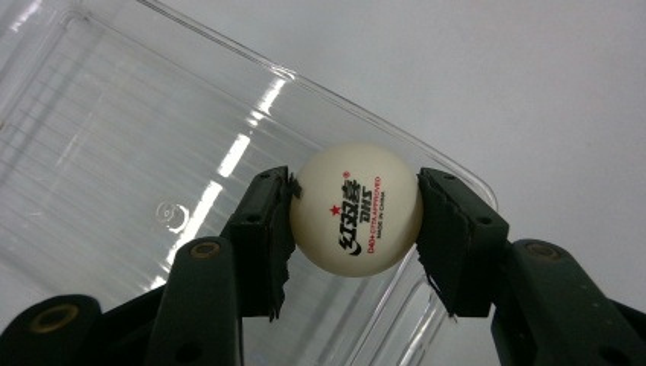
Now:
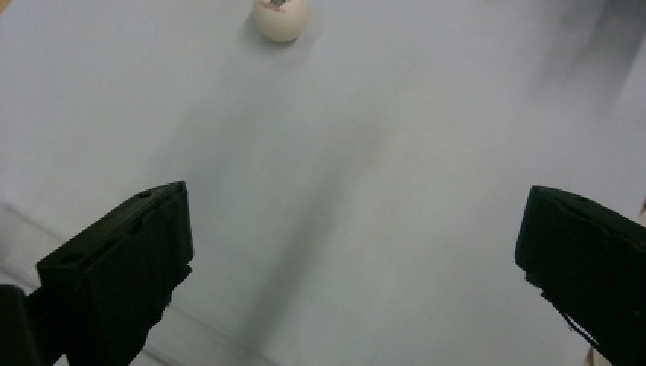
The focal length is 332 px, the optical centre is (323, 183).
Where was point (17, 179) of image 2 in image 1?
out of view
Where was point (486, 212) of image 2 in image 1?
out of view
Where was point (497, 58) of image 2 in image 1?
out of view
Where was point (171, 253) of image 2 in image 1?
on the gripper
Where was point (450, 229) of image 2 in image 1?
[618, 38]
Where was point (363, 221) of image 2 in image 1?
[503, 29]
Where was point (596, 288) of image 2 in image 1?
on the gripper
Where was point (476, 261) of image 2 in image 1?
out of view
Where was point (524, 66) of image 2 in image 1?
out of view
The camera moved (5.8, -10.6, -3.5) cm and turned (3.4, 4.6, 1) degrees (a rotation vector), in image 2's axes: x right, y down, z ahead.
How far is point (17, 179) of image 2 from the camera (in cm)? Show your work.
Match in image 1: out of view, so can't triangulate
Depth ≈ 23.4 cm
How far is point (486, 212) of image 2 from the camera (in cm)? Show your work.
Match in image 1: out of view, so can't triangulate
Depth ≈ 24.0 cm
